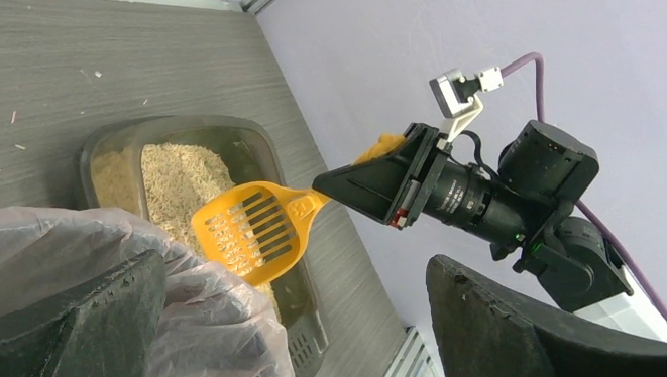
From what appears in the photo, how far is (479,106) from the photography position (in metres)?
0.407

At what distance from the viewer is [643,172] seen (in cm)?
66.7

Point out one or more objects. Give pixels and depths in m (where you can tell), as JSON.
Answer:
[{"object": "scoop", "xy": [252, 228], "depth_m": 0.436}, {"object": "clear bag", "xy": [207, 324]}, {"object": "tray", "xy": [177, 127], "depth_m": 0.440}]

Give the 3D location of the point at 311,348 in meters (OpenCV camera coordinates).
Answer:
(-0.029, 0.199, 0.534)

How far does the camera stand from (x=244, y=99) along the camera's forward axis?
0.726 m

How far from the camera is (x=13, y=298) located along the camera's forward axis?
18.8 centimetres

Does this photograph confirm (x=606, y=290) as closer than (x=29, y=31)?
Yes

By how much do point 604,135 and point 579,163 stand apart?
351 mm

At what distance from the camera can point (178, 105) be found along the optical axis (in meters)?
0.601

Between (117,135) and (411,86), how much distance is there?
1.706ft

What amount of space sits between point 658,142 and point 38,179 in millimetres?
790

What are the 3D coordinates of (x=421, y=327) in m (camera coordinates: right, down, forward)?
(0.179, 0.287, 0.903)

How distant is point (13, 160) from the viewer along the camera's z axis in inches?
15.72

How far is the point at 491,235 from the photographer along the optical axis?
42.6cm

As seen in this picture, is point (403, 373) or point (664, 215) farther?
point (403, 373)

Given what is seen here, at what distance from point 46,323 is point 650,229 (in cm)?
80.2

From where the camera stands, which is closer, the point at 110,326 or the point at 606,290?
the point at 110,326

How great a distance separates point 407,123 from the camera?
0.798m
